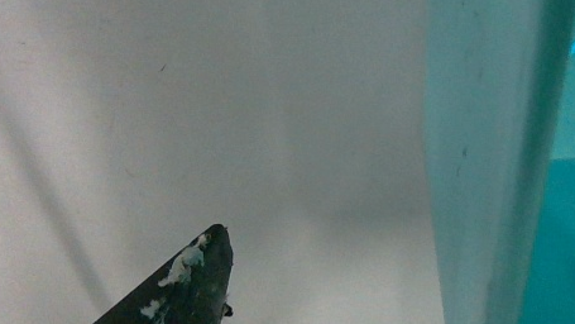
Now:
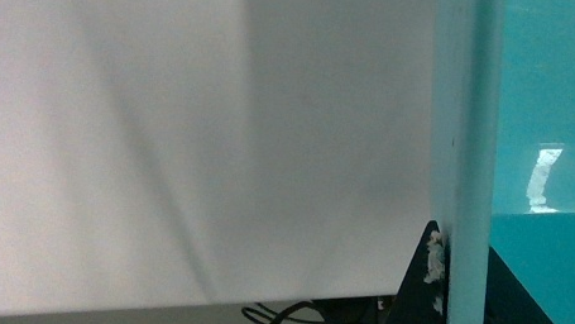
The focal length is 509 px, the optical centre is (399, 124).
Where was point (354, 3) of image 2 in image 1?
[125, 70]
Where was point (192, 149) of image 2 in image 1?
out of view
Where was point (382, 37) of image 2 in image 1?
[172, 117]
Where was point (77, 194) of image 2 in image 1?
out of view
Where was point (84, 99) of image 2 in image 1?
out of view
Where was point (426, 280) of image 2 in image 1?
on the gripper
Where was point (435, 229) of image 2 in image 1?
on the gripper
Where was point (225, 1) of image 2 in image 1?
out of view
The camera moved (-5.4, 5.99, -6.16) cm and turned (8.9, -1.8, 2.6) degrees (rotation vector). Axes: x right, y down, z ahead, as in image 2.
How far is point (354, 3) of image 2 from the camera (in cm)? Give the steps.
Match in image 1: (125, 70)
Lens distortion: small
Corrected for the turn = (125, 70) rotated by (-8.9, 1.8, -2.6) degrees = (146, 161)
Disparity in x = 146 - 354 = -208 px
Pixels from centre = 146 - 399 = -253 px
Depth = (focal length * move right - pixels from centre * move ahead) / disparity = (509 * (-5.4) - (-253) * (-6.16)) / (-208) = (-2748.6 - 1558.48) / (-208) = -4307.08 / (-208) = 20.7 cm
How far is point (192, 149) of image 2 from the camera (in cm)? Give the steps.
Match in image 1: out of view, so can't triangulate
Estimated depth ~ 21.3 cm
